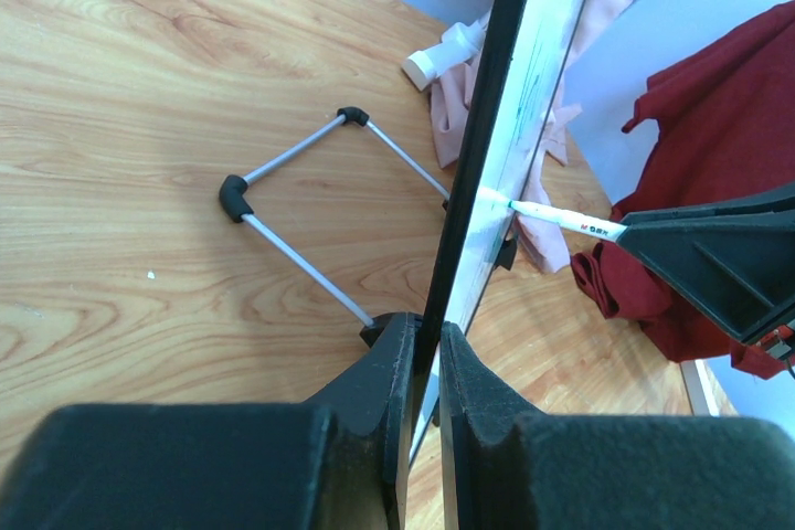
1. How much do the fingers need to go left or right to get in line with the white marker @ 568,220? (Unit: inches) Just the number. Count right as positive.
+2.9
